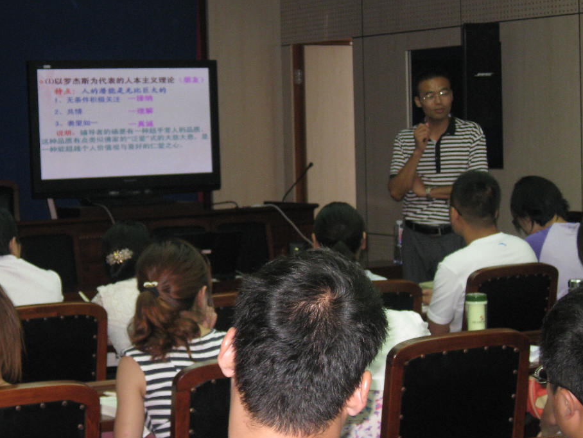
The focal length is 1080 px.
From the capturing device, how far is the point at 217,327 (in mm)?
3419

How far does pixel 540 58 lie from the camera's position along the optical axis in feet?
23.2

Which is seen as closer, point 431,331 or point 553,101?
point 431,331

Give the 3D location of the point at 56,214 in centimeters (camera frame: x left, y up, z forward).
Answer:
(163, 3, 743)

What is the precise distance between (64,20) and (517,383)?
677 cm

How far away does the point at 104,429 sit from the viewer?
2620 millimetres

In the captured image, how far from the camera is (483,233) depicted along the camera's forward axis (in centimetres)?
439

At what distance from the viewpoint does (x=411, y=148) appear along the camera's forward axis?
249 inches

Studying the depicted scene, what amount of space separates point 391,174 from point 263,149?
3.01 m

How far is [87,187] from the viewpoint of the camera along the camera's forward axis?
743 cm

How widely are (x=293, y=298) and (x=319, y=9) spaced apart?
7.80m

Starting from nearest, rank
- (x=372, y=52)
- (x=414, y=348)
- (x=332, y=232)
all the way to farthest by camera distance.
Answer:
(x=414, y=348) → (x=332, y=232) → (x=372, y=52)

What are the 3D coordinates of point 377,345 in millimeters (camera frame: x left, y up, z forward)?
(-104, -152, 1309)

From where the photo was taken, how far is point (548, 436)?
2.44 metres

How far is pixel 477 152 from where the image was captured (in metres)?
6.28

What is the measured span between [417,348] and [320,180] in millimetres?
6991

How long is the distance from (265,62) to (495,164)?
8.87 ft

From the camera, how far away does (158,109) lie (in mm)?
7745

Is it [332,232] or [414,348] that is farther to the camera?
[332,232]

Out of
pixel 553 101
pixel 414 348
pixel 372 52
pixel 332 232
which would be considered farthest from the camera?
pixel 372 52

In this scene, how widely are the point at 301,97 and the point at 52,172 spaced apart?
9.04 feet

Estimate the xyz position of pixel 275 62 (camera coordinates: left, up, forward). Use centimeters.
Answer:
(14, 135, 936)

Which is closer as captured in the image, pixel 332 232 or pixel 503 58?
pixel 332 232
